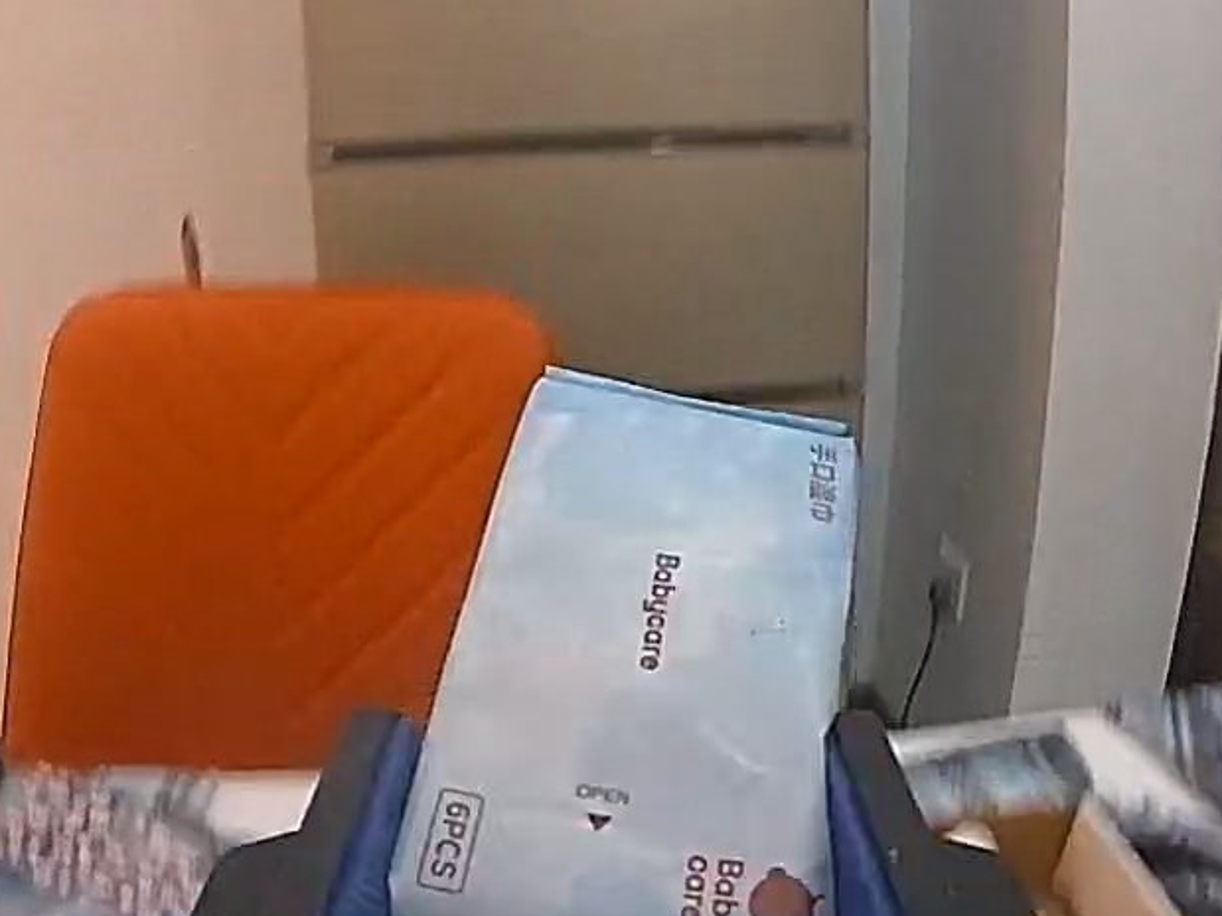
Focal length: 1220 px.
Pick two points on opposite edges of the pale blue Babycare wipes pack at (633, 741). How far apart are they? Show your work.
Physical size ≈ 3.7 cm
Edges: (433, 715), (822, 766)
Apparent size = √((822 − 433)² + (766 − 715)²) = 392 px
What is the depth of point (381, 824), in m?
0.098
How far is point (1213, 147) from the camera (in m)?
1.213
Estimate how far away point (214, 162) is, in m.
1.499
